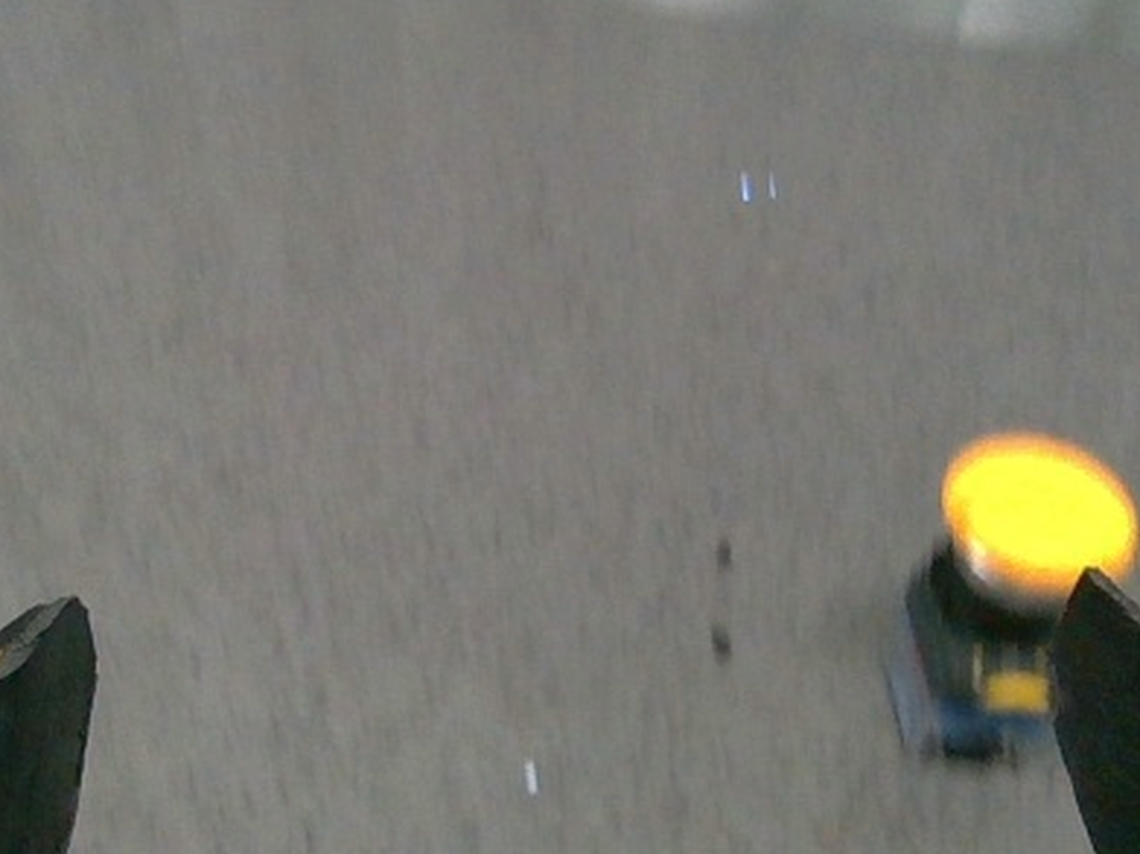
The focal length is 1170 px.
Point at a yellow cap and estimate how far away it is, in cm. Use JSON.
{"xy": [1036, 511], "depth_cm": 24.1}
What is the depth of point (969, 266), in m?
0.445
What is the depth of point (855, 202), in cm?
48.6
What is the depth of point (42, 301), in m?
0.439
